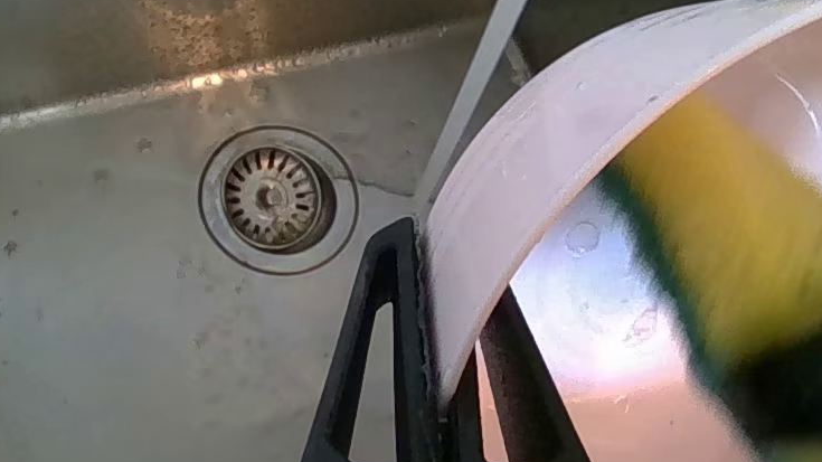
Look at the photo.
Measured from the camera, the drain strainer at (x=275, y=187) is 54 cm away.
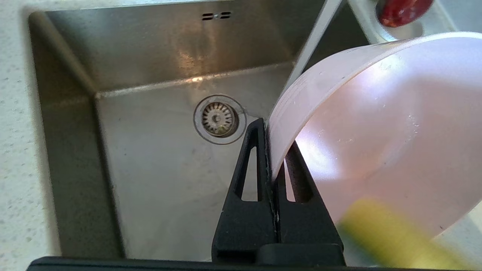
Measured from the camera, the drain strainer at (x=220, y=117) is 54 cm away.
